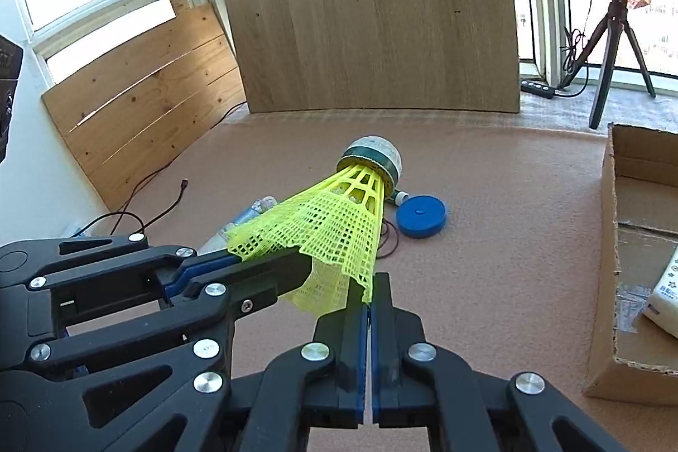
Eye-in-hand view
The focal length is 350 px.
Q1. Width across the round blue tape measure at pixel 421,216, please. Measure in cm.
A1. 4.8cm.

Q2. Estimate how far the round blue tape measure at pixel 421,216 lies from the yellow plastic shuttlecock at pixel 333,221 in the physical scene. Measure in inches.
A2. 8.7in.

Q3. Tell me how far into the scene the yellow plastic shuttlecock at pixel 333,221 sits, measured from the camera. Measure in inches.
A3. 4.7in.

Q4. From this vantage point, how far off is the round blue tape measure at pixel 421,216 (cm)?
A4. 33.1cm.

